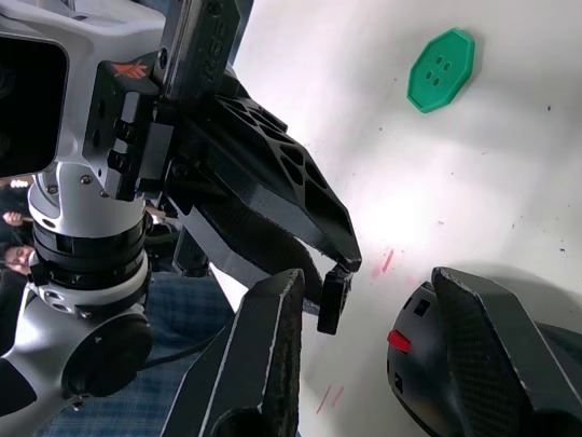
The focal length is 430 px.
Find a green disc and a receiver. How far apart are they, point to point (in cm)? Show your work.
Green disc: pixel (442, 70), depth ≈ 23.6 cm
Receiver: pixel (333, 301), depth ≈ 10.5 cm
Offset across the image ≈ 13.2 cm
Depth offset = 23.6 - 10.5 = 13.1 cm
Distance = √(offset across the image² + depth offset²) = √(13.2² + 13.1²) = 18.6 cm
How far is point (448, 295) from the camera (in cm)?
9.3
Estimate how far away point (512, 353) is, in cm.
6.3
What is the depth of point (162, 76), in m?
0.125
